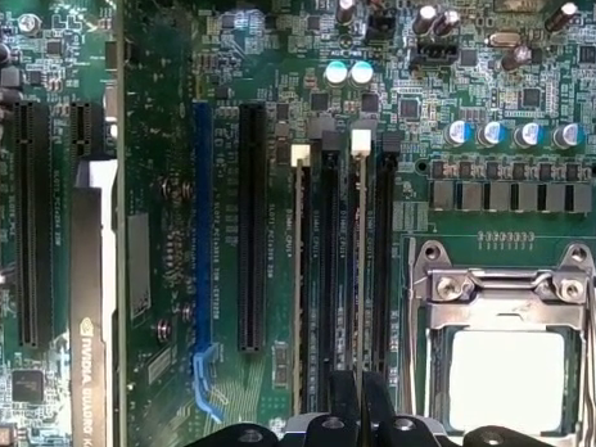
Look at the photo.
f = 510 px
Looking through the camera, point column 278, row 260 is about 19.1 cm away.
The depth of point column 107, row 418 is 12.5 cm.
From where the picture was taken, point column 220, row 219 is about 19.2 cm away.
From the viewpoint of this photo, point column 588, row 400 is 18.5 cm away.
The camera sees point column 364, row 225 at a depth of 18.4 cm.
The direct distance between point column 278, row 260 and point column 57, row 211 works out to 8.6 cm.
The estimated distance from point column 364, row 225 to point column 588, row 400 is 10.9 cm.
The camera sees point column 425, row 409 at a depth of 18.7 cm.
